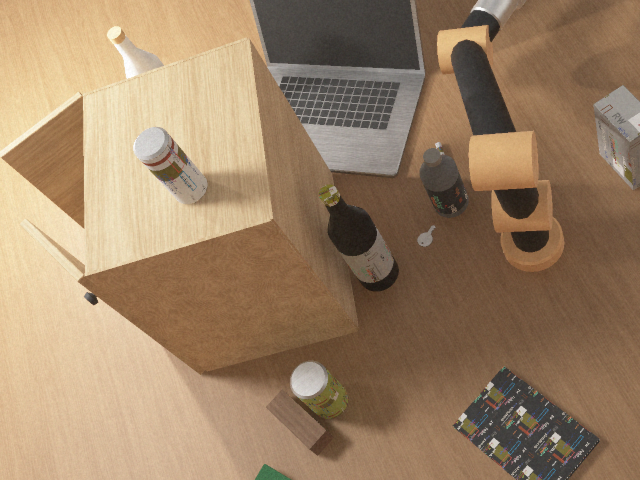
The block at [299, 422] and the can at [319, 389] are 10 cm apart.
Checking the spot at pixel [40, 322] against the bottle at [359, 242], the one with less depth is the bottle at [359, 242].
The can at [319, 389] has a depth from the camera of 151 cm.
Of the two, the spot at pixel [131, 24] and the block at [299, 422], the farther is the spot at pixel [131, 24].
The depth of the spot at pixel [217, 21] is 213 cm.
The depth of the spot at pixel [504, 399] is 151 cm.
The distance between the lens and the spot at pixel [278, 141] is 147 cm.
